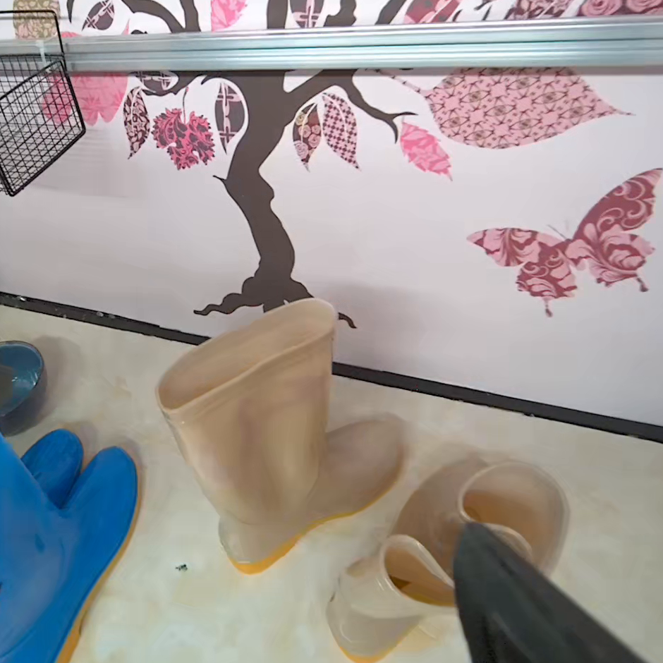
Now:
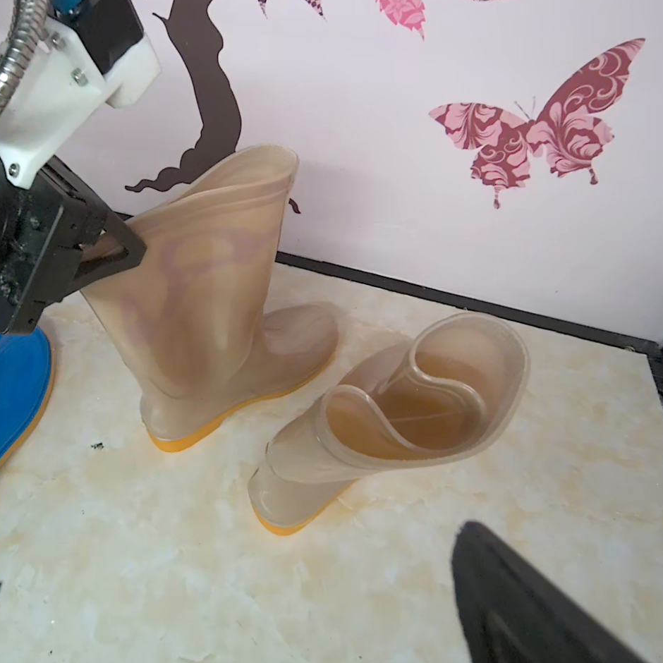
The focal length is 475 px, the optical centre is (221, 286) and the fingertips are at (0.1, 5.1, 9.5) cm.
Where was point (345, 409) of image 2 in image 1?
[401, 561]
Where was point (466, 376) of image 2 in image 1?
[515, 517]
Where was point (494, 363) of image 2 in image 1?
[539, 506]
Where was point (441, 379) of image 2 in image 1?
[491, 527]
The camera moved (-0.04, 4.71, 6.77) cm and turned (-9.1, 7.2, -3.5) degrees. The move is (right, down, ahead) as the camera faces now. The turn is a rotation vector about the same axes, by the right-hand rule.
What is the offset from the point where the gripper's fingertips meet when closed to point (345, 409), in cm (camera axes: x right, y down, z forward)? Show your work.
In image 1: (401, 561)
Lens distortion: small, but non-square pixels can throw off triangulation
Estimated depth ≈ 22.7 cm
Right of the camera ≈ 6.0 cm
Down from the camera ≈ 5.5 cm
From the fingertips = (right, down, depth) - fingertips = (6.0, 5.5, 22.7) - (0.1, 5.1, 9.5) = (5.9, 0.4, 13.2) cm
Between the fingers? no
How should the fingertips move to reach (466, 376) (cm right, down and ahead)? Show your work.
In image 1: (515, 517)
Lens distortion: small, but non-square pixels can throw off triangulation
Estimated depth ≈ 25.3 cm
Right of the camera ≈ 13.1 cm
Down from the camera ≈ 4.5 cm
From the fingertips = (right, down, depth) - fingertips = (13.1, 4.5, 25.3) - (0.1, 5.1, 9.5) = (13.0, -0.6, 15.8) cm
Between the fingers? no
